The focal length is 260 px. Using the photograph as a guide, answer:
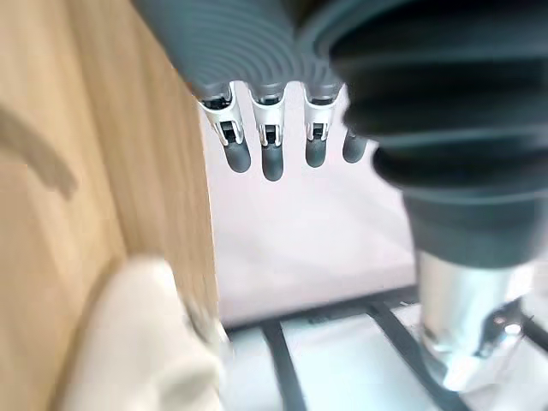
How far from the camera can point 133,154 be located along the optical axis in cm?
14.0

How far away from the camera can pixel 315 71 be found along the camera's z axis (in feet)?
0.24

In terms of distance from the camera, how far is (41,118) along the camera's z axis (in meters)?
0.10

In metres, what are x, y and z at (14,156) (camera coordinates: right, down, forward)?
(-0.097, -0.020, 0.093)

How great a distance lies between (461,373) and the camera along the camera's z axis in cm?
9.7

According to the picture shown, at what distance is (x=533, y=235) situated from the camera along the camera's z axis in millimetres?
51

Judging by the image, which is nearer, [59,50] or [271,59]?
[271,59]

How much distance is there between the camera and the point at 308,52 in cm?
6.2

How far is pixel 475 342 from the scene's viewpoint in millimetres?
73

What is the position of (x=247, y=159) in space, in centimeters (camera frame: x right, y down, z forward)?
(-2.0, -3.1, 15.0)

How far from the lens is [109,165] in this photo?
5.22 inches

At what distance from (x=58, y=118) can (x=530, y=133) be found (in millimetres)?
154

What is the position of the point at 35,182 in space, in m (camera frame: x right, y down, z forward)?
(-0.095, -0.011, 0.099)

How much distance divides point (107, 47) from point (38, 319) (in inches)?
5.21

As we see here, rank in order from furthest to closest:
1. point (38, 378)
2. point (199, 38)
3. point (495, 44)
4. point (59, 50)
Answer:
point (59, 50) > point (38, 378) > point (199, 38) > point (495, 44)

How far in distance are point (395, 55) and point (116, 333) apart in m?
0.14

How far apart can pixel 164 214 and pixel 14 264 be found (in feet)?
0.23

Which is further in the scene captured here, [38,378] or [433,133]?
[38,378]

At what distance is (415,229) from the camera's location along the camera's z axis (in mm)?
65

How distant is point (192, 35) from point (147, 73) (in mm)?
101

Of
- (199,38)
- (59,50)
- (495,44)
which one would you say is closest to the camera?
(495,44)
